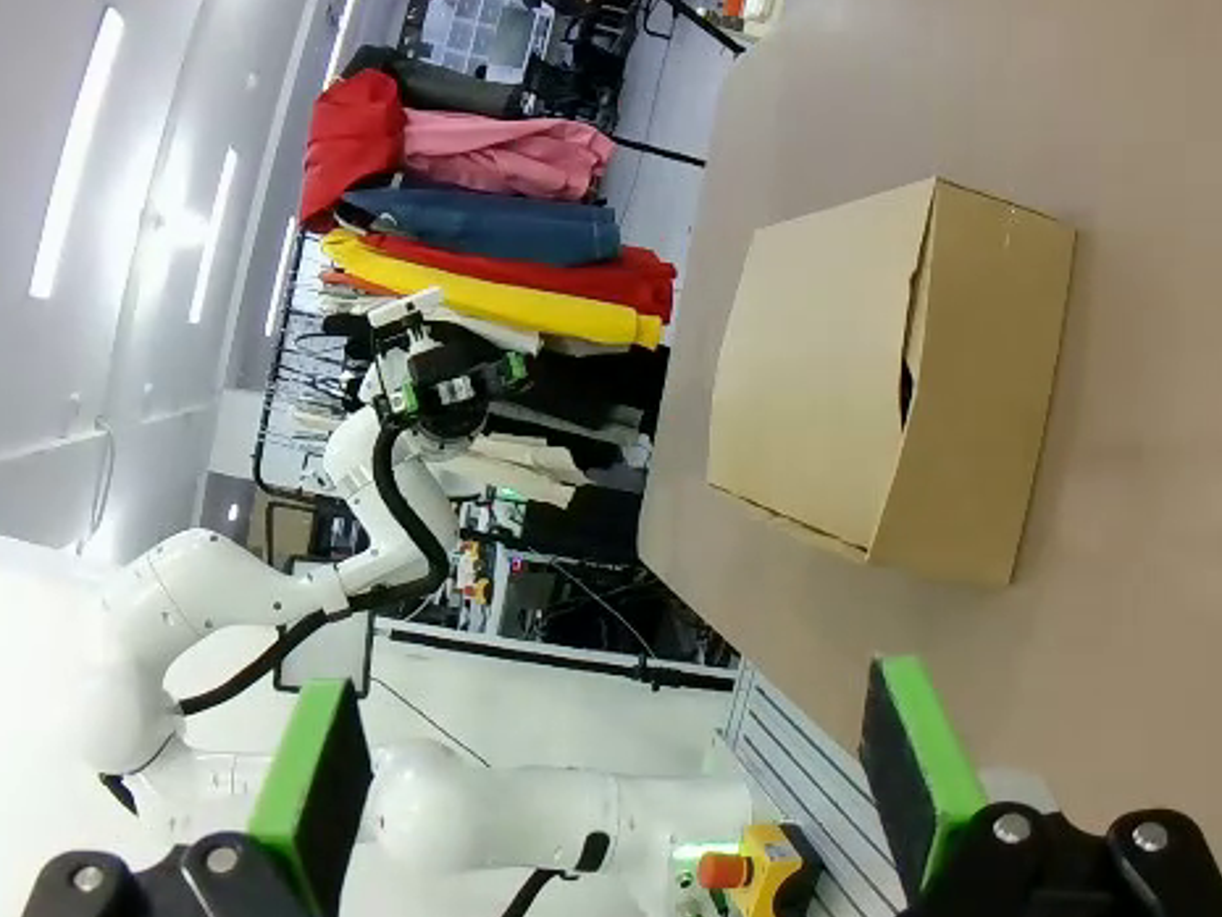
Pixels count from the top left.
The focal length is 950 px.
Question: Depth reading at the box near (897, 316)? Answer in centimetres. Roughly is fine. Digits only.
Answer: 43

Question: The box near (897, 316): how wide? Answer in centimetres. Roughly is fine. Digits only.
Answer: 18

